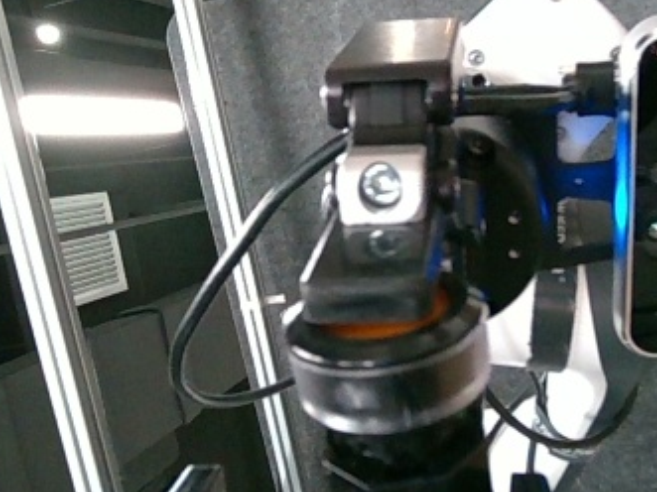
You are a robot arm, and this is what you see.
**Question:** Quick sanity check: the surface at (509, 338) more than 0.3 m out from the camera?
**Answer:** Yes

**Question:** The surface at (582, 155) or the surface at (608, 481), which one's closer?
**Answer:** The surface at (582, 155)

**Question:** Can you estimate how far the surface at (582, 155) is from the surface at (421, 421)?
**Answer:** ~0.165 m

